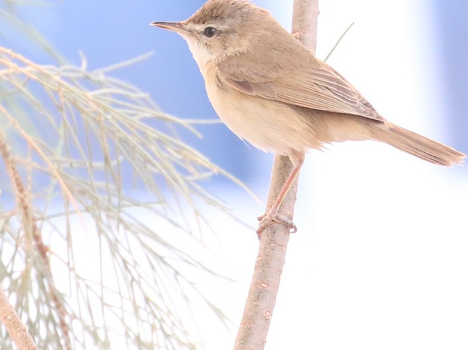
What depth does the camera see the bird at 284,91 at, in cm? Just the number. 50.9
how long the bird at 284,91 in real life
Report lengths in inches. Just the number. 5.3
